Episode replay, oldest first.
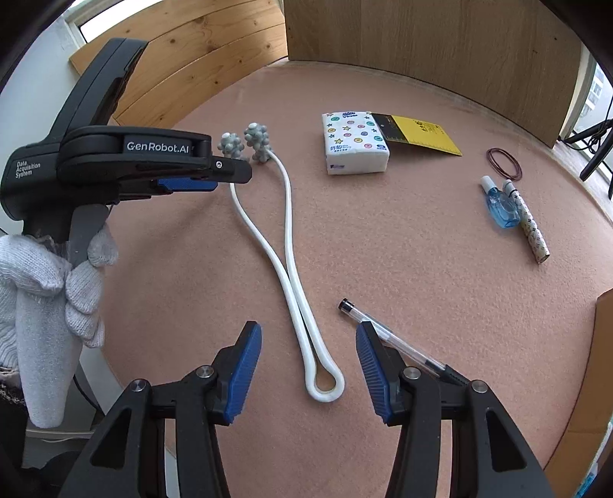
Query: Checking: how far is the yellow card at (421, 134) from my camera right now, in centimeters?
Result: Roughly 19.3 cm.
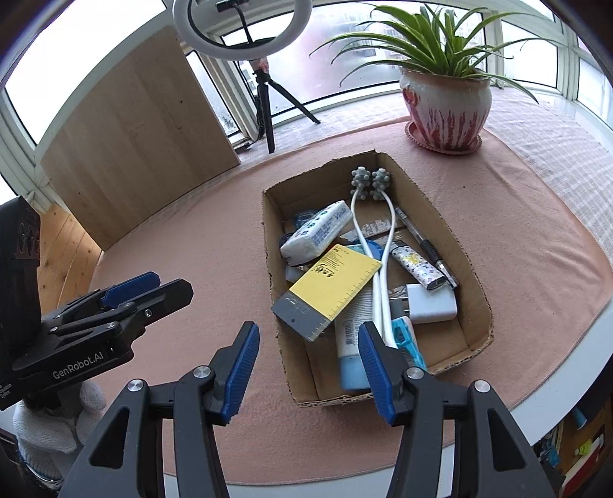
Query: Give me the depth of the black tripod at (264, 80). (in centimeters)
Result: I'd say 38.0 cm.
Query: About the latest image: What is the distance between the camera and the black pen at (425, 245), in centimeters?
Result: Depth: 21.9 cm.
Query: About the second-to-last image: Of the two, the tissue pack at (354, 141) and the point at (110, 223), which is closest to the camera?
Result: The tissue pack at (354, 141) is in front.
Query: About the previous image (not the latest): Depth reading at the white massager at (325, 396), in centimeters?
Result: Somewhere near 12.9 cm.
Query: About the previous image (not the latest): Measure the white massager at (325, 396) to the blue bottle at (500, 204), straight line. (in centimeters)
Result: Roughly 20.9 cm in a straight line.
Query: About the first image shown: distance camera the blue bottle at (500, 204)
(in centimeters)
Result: I'd estimate 15.2 cm.
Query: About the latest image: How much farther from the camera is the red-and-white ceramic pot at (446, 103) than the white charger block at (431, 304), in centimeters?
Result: by 4.1 cm
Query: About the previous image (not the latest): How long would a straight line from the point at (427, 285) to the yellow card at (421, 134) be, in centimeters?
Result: It's about 15.7 cm.
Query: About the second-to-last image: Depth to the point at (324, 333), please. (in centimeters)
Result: Roughly 15.0 cm.
